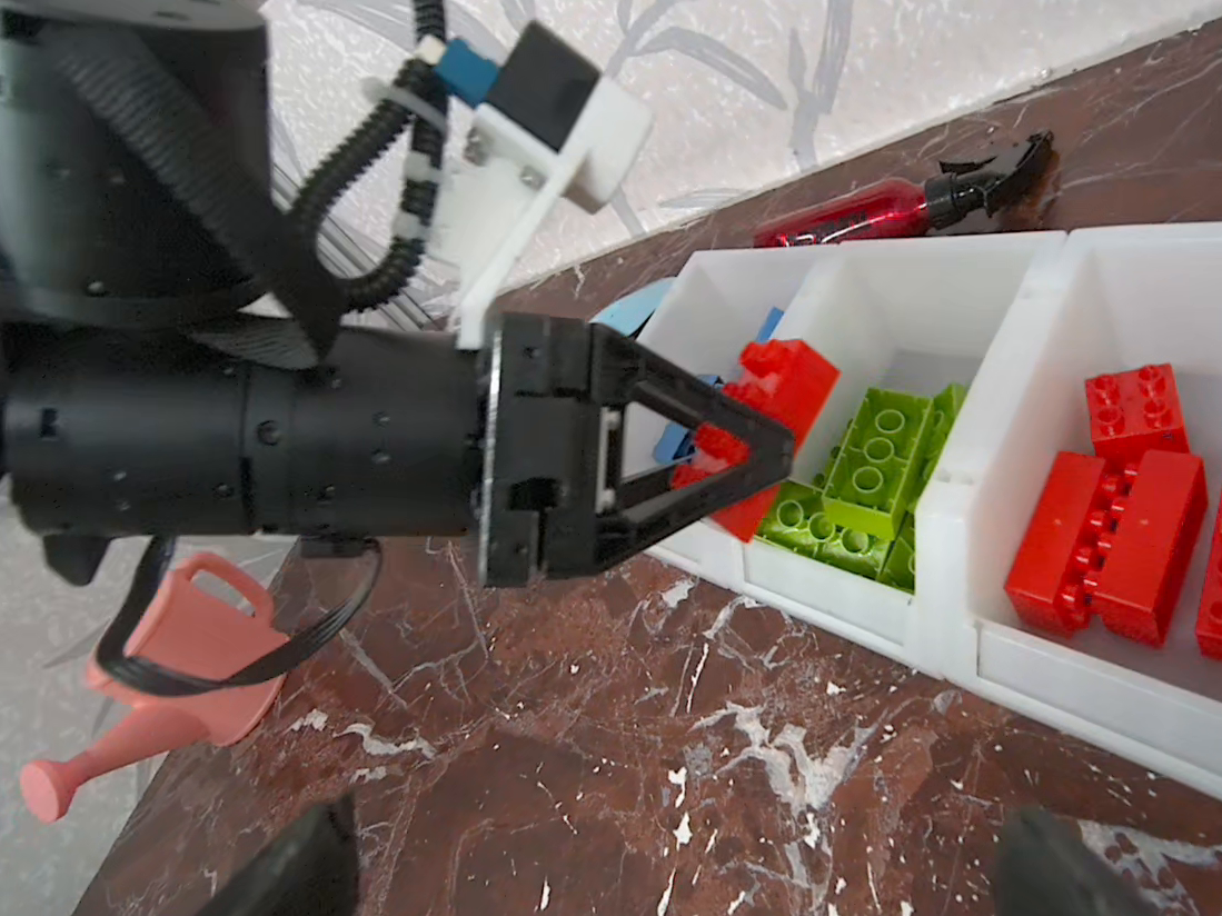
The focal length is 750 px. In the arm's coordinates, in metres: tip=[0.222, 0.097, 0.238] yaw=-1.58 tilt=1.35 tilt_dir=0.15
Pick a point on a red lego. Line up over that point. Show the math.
Red lego: pixel (1132, 399)
Going straight down, the gripper lands: below the image
Error right in the image ≈ 0.103 m
Error up in the image ≈ 0.191 m
Image right, in the arm's axes = (cos(yaw), sin(yaw)) = (cos(-1.58), sin(-1.58)) = (-0.009, -1.000)
Image up, in the arm's axes = (-sin(yaw), cos(yaw)) = (1.000, -0.009)
Move = error right × image right + error up × image up = 0.103 × (-0.009, -1.000) + 0.191 × (1.000, -0.009) = (0.190, -0.105) m
Target = tip + move = (0.222, 0.097) + (0.190, -0.105) = (0.412, -0.008) m
Length of the move = √(0.190² + (-0.105)²) = 0.217 m
Already lined up (within 0.02 m)? 0.217 ≥ 0.02, so no
